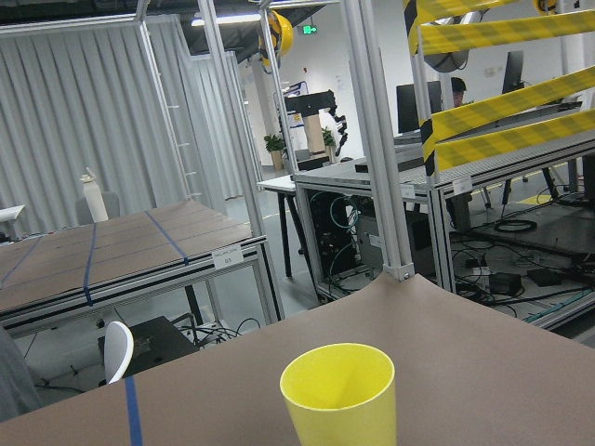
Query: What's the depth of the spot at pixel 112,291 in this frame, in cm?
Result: 106.1 cm
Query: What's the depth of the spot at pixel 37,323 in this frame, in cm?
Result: 100.7 cm
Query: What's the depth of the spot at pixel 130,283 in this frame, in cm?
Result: 107.5 cm
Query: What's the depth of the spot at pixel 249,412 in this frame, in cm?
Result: 41.6 cm
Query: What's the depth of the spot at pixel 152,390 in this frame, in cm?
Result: 48.2 cm
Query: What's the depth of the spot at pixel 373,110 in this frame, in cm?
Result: 57.0 cm
